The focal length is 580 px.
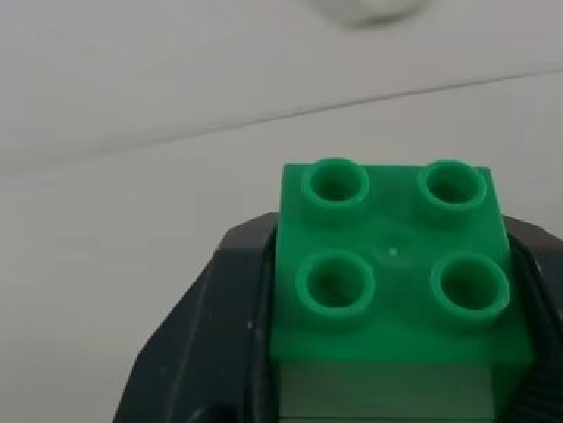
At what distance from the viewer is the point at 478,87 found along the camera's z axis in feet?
0.885

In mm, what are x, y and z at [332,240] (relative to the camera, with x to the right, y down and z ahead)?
(7, 4, 80)

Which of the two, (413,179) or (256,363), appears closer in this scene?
(256,363)

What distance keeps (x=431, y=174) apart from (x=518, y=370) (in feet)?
0.096

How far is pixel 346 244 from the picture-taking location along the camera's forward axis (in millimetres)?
79

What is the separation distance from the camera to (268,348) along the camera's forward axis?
0.070 m

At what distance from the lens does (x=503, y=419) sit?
77 millimetres

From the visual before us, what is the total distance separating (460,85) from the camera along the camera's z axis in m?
0.274

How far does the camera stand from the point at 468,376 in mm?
70

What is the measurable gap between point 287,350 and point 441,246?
25 mm

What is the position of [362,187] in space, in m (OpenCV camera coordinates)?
(0.011, -0.003, 0.081)

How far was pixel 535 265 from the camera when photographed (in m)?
0.071

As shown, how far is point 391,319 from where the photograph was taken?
2.81 inches

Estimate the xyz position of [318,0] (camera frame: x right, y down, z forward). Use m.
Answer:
(0.022, -0.128, 0.346)

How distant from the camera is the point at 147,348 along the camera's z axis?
0.215 ft

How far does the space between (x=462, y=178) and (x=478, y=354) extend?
2.7 centimetres

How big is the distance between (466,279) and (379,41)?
25.6 centimetres
